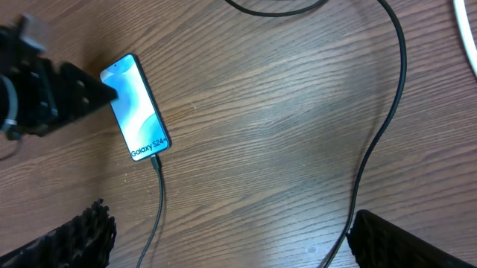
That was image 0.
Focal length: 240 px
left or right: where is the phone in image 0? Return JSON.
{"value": "left"}
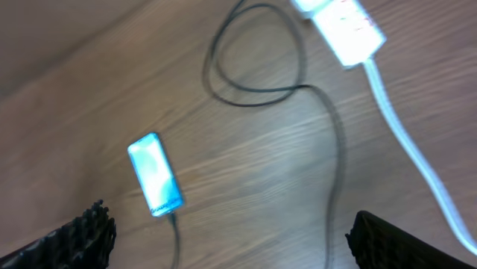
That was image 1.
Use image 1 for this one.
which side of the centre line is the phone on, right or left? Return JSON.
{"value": "left"}
